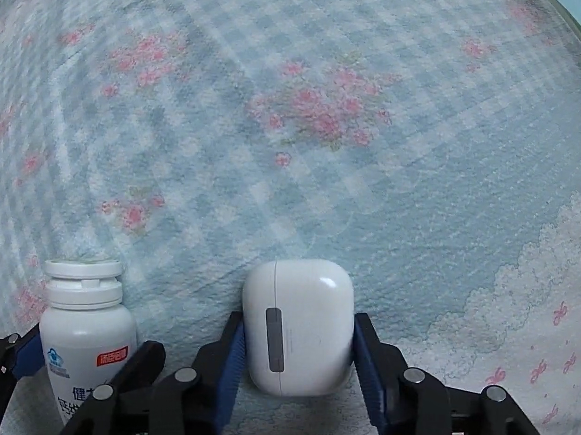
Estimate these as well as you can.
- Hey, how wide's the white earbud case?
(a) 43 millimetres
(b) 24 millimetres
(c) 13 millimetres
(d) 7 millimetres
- (a)
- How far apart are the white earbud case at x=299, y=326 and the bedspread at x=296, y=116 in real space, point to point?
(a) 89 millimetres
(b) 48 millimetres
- (a)
